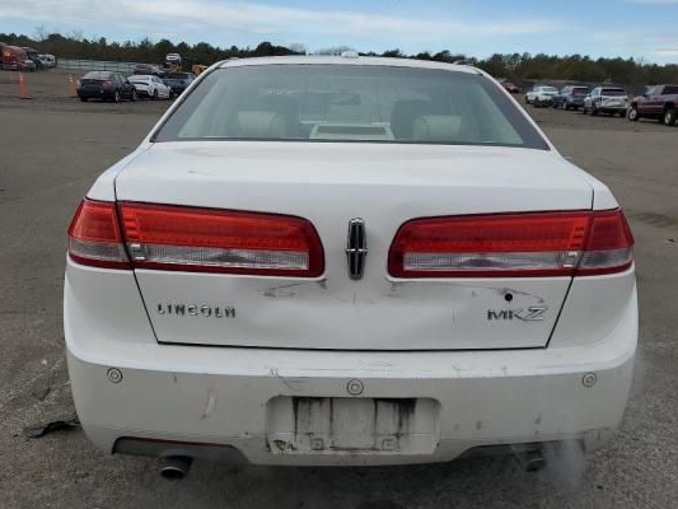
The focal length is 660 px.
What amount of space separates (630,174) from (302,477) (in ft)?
36.4

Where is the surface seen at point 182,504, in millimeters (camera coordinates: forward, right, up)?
(2552, -603, -964)

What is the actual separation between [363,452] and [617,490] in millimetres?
1271

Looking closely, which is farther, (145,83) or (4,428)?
(145,83)

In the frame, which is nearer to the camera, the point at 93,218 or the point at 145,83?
the point at 93,218

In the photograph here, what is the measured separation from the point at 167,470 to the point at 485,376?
42.3 inches

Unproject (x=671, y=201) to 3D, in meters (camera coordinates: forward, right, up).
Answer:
(9.30, 4.72, 0.75)

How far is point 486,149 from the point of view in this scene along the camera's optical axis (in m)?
2.52

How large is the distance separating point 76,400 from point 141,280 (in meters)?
0.45

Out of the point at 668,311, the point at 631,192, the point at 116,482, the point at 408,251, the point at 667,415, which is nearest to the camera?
the point at 408,251

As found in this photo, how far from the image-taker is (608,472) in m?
2.77

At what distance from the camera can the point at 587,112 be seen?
126 feet

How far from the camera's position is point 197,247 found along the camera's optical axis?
1.95m

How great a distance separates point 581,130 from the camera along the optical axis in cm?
2442

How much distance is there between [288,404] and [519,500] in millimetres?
1193

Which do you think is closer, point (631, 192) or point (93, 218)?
point (93, 218)

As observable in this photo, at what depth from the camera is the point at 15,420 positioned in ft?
10.2

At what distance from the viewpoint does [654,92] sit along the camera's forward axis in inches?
1202

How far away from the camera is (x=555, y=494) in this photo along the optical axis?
263 centimetres

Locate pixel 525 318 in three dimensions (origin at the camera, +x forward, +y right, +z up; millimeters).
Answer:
(1996, 568, -195)

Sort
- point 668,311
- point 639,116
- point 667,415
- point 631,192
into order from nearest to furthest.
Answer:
point 667,415, point 668,311, point 631,192, point 639,116

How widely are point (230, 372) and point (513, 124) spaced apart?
1.69m

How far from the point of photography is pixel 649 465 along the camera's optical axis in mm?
2813
